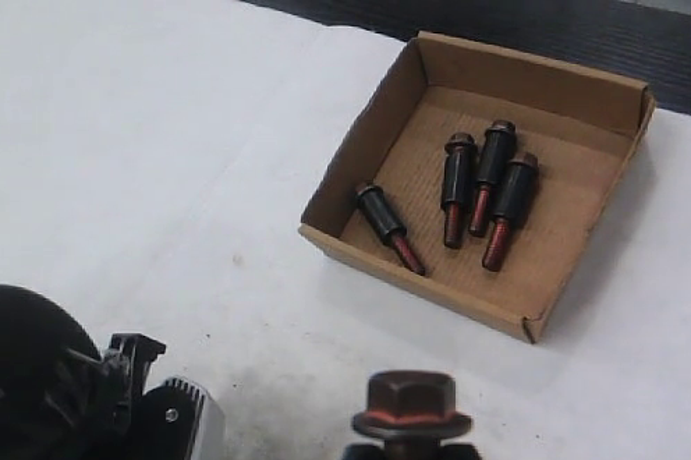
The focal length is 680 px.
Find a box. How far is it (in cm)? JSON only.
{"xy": [418, 289], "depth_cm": 38.7}
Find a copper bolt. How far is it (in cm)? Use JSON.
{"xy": [411, 413], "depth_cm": 10.9}
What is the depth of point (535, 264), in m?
0.40
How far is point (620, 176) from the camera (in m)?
0.38
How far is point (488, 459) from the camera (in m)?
0.37
